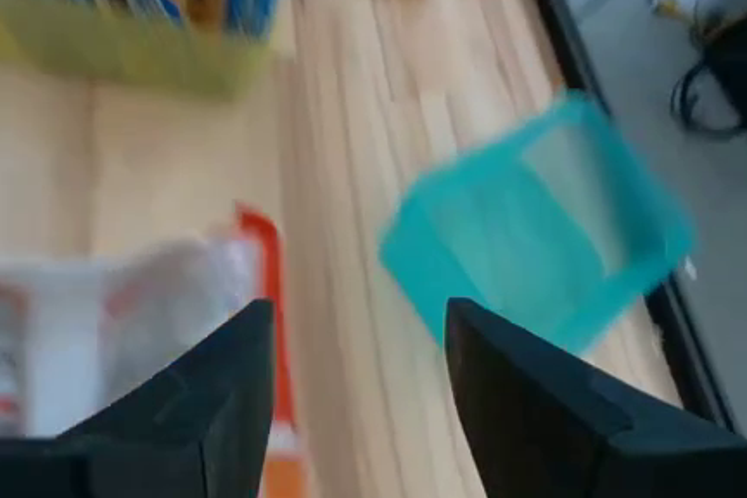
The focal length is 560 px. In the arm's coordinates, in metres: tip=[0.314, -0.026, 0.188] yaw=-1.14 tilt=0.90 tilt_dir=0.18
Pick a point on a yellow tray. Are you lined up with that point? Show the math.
Yellow tray: pixel (94, 38)
Where the gripper would land if lowered straight down: (210, 447)
Gap right in the image ≈ -0.092 m
Gap up in the image ≈ 0.203 m
Image right, in the arm's axes = (cos(yaw), sin(yaw)) = (cos(-1.14), sin(-1.14)) = (0.418, -0.909)
Image up, in the arm's axes = (-sin(yaw), cos(yaw)) = (0.909, 0.418)
Move = gap right × image right + gap up × image up = -0.092 × (0.418, -0.909) + 0.203 × (0.909, 0.418) = (0.146, 0.168) m
New position = tip + move = (0.314, -0.026) + (0.146, 0.168) = (0.460, 0.142) m
Distance to move = √(0.146² + 0.168²) = 0.223 m
Lined up (within 0.02 m)? 0.223 ≥ 0.02, so no
